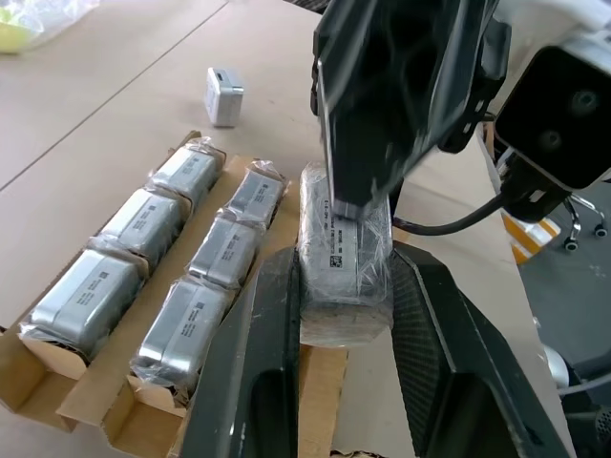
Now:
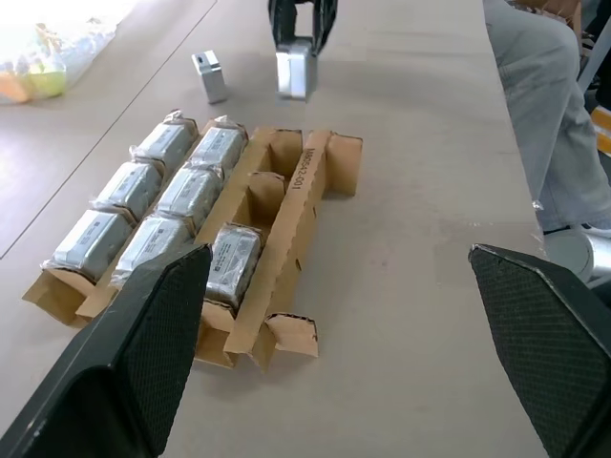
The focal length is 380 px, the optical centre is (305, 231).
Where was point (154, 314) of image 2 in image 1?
on the gripper
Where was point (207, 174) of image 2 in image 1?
[253, 233]
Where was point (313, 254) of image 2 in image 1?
hidden
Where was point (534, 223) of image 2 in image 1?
[537, 341]
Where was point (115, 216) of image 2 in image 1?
[129, 267]
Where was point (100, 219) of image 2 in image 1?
[108, 269]
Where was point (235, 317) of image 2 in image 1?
hidden
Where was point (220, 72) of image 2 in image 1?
[240, 98]
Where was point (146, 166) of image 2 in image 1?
[171, 202]
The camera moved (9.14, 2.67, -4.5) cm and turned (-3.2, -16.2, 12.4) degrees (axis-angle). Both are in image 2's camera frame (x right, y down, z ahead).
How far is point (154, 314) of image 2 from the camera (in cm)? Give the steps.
Match in image 1: it moves with the camera, so can't triangulate
Estimated depth: about 6.7 cm
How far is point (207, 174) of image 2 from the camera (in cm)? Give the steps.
Match in image 1: (253, 233)
Lens distortion: small
With the camera's turn undone = (253, 233) rotated by (3.2, 16.2, -12.4) degrees = (360, 211)
Parallax in x = 360 - 207 = 153 px
Pixels from centre = 360 - 305 = 55 px
Depth = (focal length * move right - pixels from centre * move ahead) / parallax = (380 * 9.14 - 55 * (-4.5)) / 153 = (3473.2 - (-247.5)) / 153 = 3720.7 / 153 = 24.3 cm
